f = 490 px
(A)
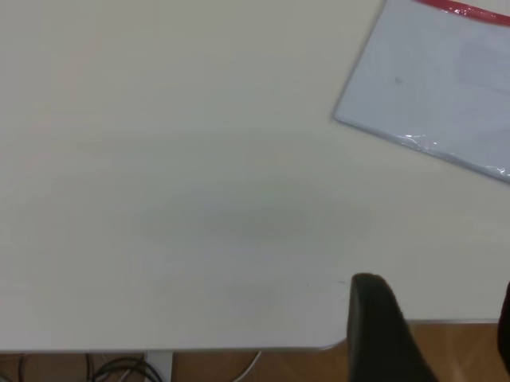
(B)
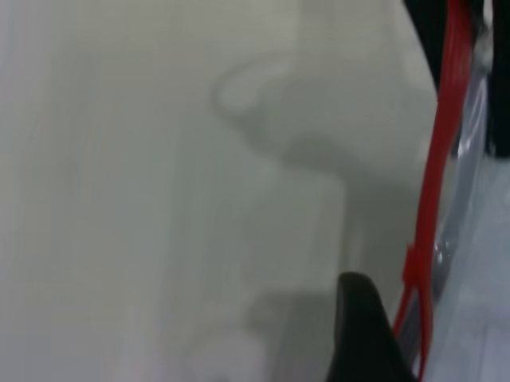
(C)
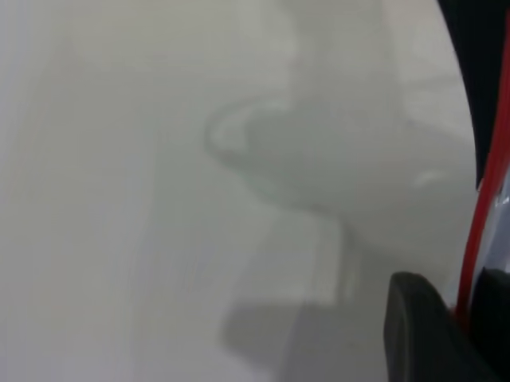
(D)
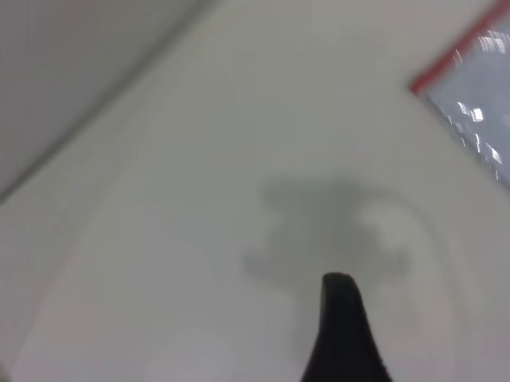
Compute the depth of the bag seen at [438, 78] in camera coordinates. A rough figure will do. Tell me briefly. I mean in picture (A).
It's roughly 58 centimeters from the lens.
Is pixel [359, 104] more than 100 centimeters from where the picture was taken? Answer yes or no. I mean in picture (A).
no
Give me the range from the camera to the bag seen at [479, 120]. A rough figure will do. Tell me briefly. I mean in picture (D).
Depth: 48 centimeters.
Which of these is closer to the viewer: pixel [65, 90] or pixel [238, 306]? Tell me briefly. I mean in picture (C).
Pixel [238, 306], by the look of it.
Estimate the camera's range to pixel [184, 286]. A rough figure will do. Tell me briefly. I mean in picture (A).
About 46 centimeters.
